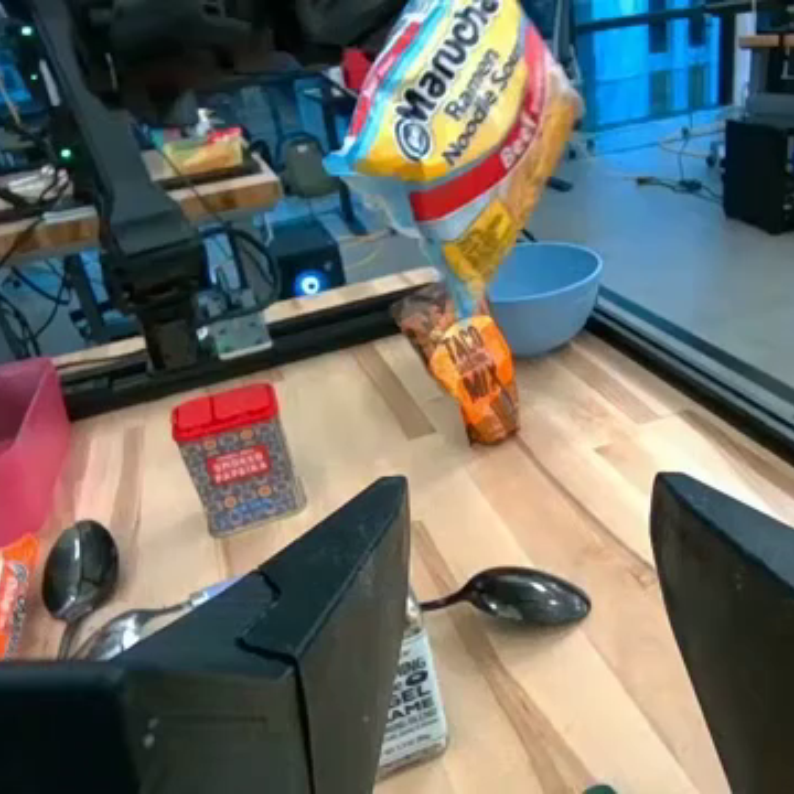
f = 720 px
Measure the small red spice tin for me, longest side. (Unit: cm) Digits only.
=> 8.8
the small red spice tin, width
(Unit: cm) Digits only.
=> 6.1
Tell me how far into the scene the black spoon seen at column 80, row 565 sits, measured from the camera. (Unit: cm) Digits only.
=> 42.5
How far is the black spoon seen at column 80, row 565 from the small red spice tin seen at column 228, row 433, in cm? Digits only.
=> 11.5
